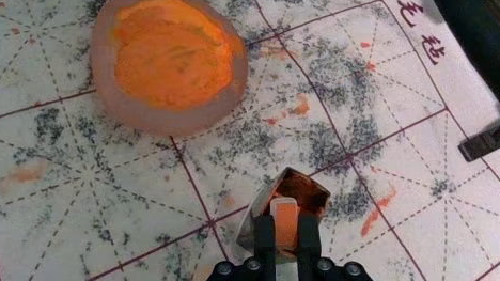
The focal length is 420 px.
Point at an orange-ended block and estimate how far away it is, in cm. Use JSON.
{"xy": [286, 211], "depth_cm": 15.6}
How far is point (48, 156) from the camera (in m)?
0.221
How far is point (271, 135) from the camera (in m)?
0.260
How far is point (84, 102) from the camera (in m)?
0.243
